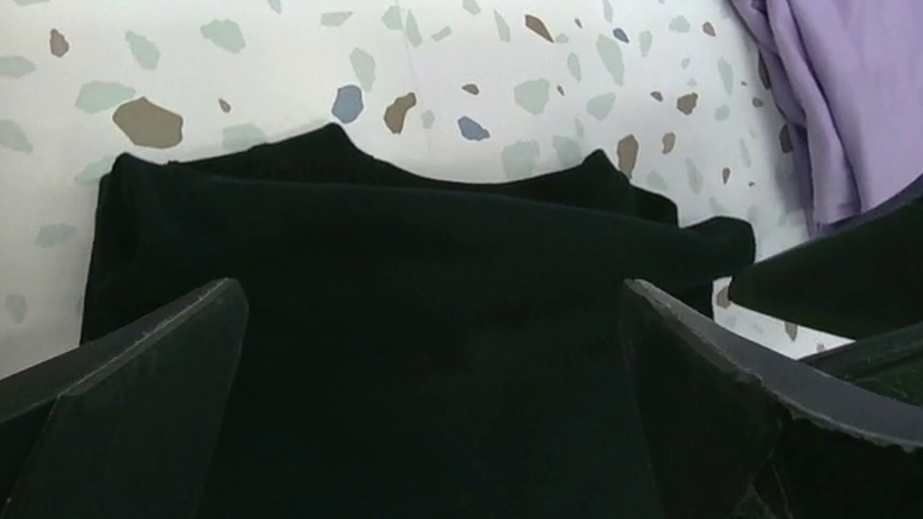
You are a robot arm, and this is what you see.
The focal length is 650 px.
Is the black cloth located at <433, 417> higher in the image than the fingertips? no
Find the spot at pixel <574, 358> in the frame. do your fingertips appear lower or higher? higher
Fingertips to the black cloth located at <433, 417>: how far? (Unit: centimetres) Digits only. 11.0
